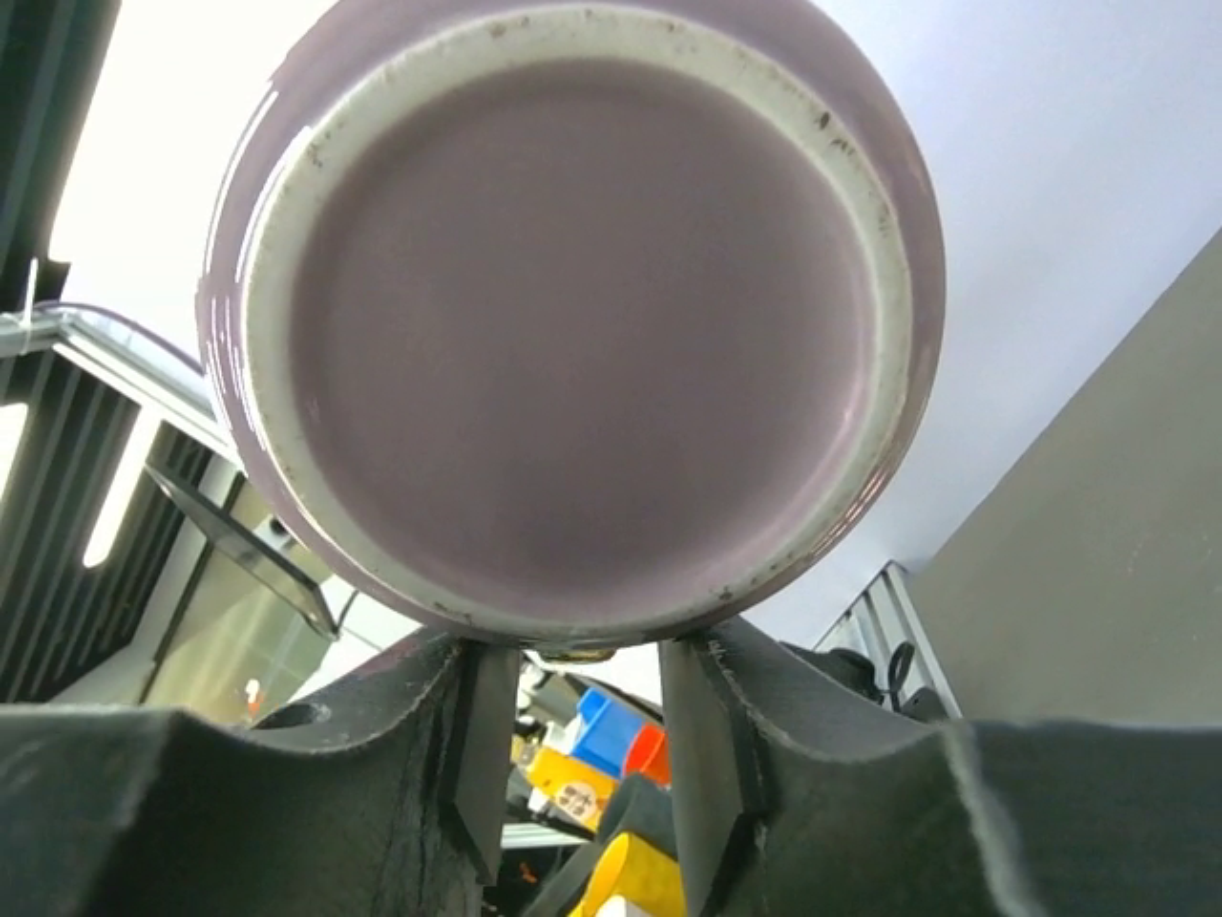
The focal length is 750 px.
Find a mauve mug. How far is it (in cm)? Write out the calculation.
Pixel: (569, 304)
Endpoints: (199, 323), (940, 323)
Size in pixels = 940 - 199 = 741 px
True size ~ 7.8 cm
Depth = focal length * true size / size in pixels = 750 * 7.8 / 741 = 7.9 cm
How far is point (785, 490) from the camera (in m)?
0.086
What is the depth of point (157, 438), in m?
2.673
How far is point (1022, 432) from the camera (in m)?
0.707
